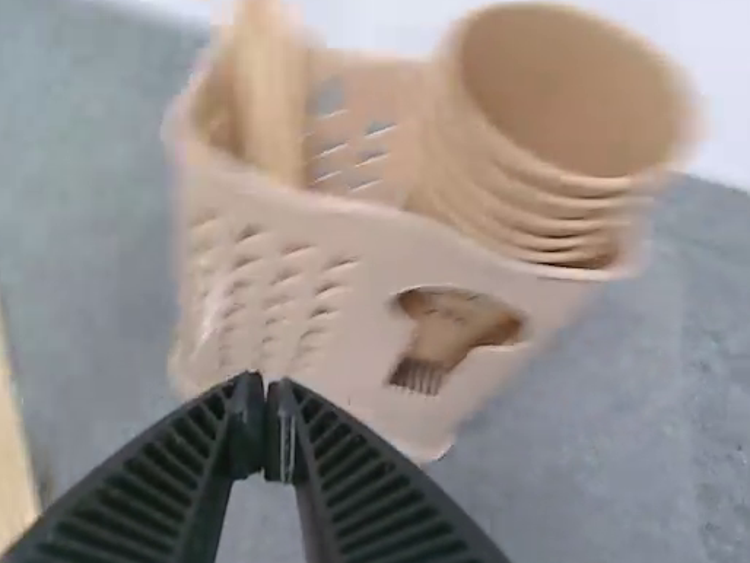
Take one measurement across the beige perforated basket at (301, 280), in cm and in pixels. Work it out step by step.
Physical size ~ 13.3 cm
Edge pixels: (176, 195), (581, 305)
Size in the image = sqrt((581 - 176)**2 + (305 - 195)**2) = 420 px
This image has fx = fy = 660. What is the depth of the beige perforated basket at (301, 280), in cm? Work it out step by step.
Distance from the camera = focal length * physical size / size in the image = 660 * 13.3 / 420 = 20.9 cm
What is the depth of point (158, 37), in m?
0.47
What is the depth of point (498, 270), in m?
0.20
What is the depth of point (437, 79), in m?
0.19
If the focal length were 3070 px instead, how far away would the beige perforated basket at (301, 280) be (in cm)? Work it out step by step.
Distance from the camera = focal length * physical size / size in the image = 3070 * 13.3 / 420 = 97.2 cm
